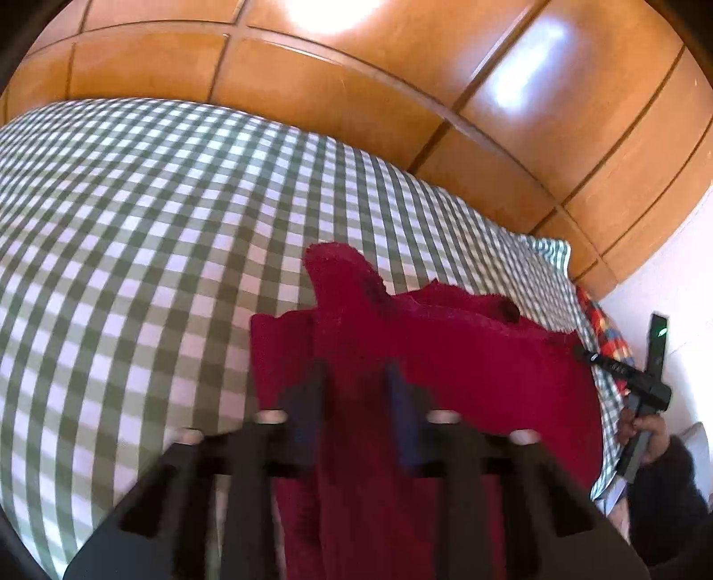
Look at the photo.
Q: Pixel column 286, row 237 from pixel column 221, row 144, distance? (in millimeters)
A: About 153 millimeters.
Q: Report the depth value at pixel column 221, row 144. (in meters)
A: About 0.242 meters.
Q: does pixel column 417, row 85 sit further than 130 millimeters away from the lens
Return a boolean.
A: True
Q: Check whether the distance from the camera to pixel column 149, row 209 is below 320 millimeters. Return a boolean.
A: True
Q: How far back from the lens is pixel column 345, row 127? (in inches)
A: About 13.8 inches.
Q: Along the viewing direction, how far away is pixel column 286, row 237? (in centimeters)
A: About 21.3 centimeters.
